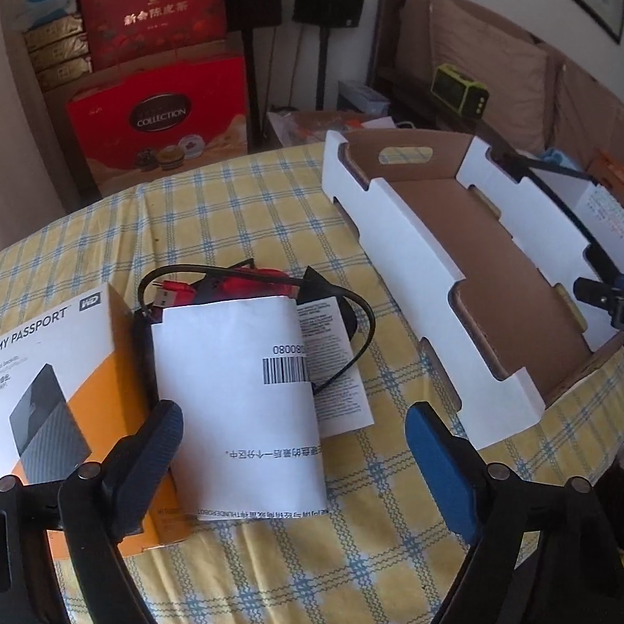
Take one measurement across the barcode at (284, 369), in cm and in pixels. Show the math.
Actual size: about 2.0 cm
Opposite edges: (263, 371), (306, 368)
Size in the image = sqrt((306 - 263)^2 + (371 - 368)^2) = 43 px
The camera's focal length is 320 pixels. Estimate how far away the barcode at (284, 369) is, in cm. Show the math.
Distance = focal length * actual size / size in the image = 320 * 2.0 / 43 = 14.9 cm
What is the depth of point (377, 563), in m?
0.125
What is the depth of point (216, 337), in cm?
15.3
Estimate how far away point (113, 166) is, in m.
0.506
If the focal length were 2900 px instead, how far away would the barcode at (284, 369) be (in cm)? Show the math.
Distance = focal length * actual size / size in the image = 2900 * 2.0 / 43 = 134.9 cm
